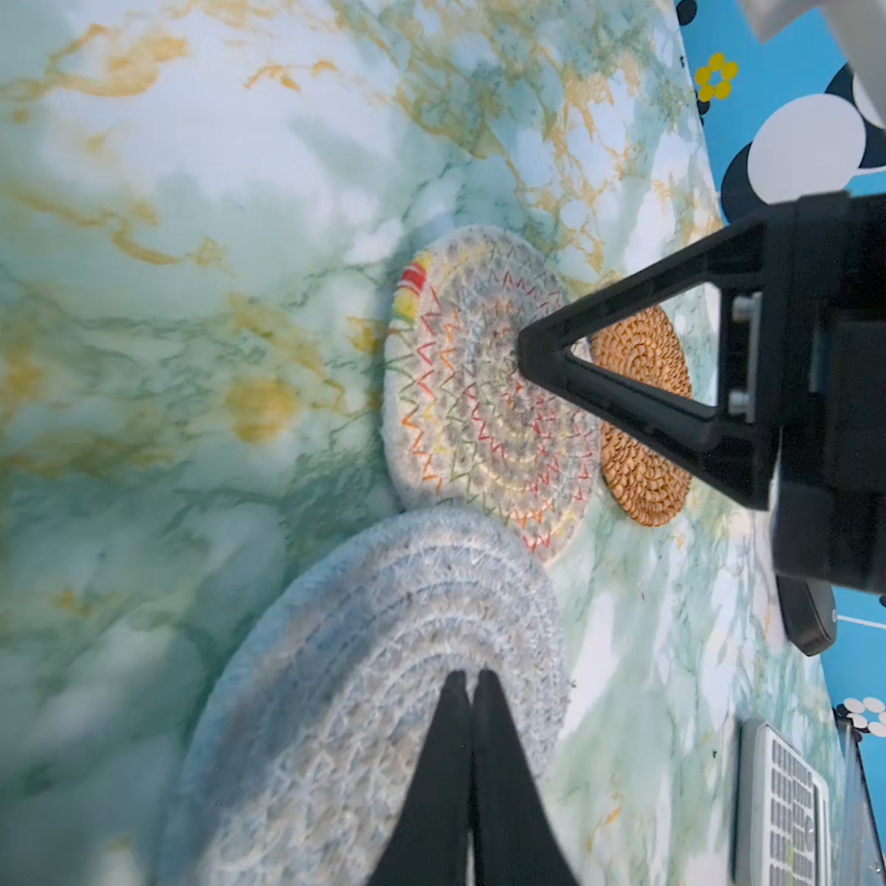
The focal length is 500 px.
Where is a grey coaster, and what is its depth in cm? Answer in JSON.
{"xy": [430, 598], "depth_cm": 12.6}
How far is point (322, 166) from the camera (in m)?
0.124
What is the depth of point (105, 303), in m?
0.086
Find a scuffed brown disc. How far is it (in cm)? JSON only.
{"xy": [637, 348], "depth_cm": 23.7}
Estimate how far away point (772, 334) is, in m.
0.106
